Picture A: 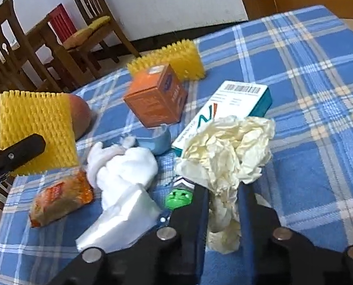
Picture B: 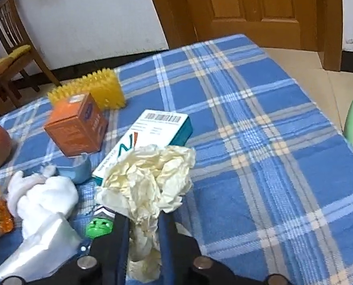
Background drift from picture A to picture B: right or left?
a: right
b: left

b

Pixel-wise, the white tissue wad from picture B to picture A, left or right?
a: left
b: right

b

